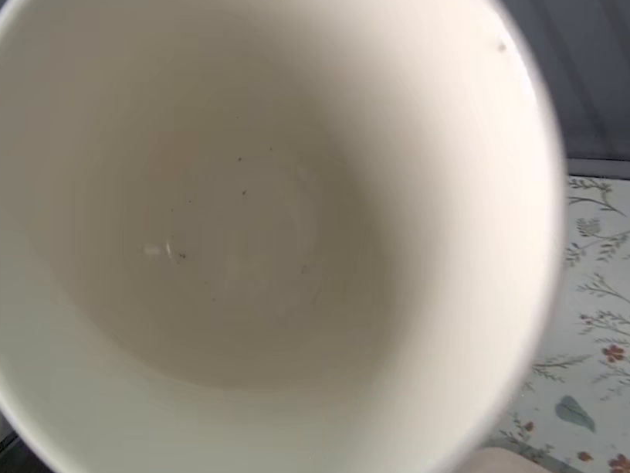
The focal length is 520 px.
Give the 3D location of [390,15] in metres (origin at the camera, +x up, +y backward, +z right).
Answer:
(0.028, -0.070, 0.010)

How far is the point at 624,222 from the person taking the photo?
49.5 cm

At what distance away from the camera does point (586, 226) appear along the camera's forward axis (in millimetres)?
516

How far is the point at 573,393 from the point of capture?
436 millimetres

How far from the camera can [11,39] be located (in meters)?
0.060

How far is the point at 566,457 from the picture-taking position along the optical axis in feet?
1.353

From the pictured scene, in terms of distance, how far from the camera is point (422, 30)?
0.068 m

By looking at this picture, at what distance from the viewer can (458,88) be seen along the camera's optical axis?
0.070 meters

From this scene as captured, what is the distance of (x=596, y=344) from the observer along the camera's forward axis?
1.469 feet

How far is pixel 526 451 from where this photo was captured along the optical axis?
429mm

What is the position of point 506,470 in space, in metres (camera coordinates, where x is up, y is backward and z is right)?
(-0.161, -0.425, 0.139)
